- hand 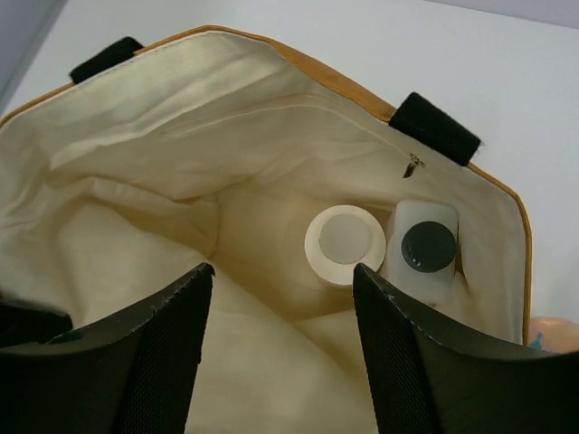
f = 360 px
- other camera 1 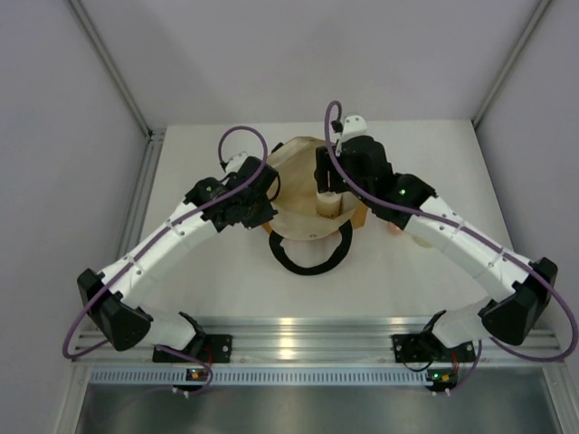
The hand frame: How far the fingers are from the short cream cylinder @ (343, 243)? 13.5 cm
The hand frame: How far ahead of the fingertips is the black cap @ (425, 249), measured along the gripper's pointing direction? 6.3 cm
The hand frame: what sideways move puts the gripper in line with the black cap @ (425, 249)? 9.9 cm to the right
